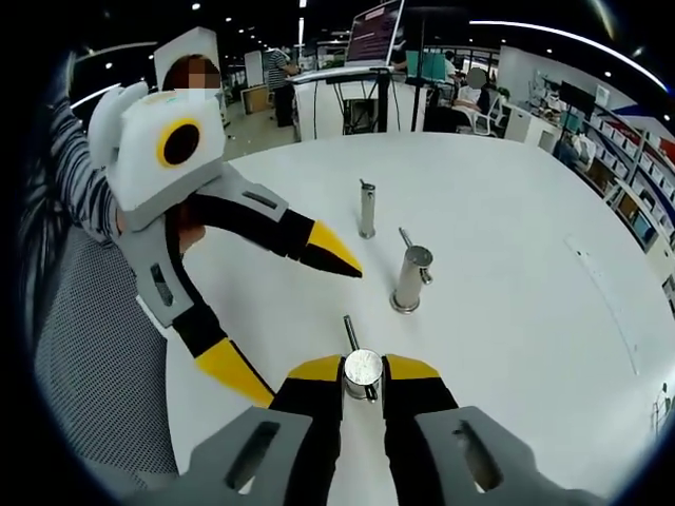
[request] How far away from the viewer does pixel (519, 284) sit? (in inches) Just the number.
[reply] 7.8
[request] depth from camera for pixel (487, 426)
(in inches) Just the number.
[reply] 1.6
[request] Tell me the distance between the camera and pixel (507, 129). (in inches) Just the number.
[reply] 88.9
[request] Range to pixel (449, 296)? (in inches) Just the number.
[reply] 7.7
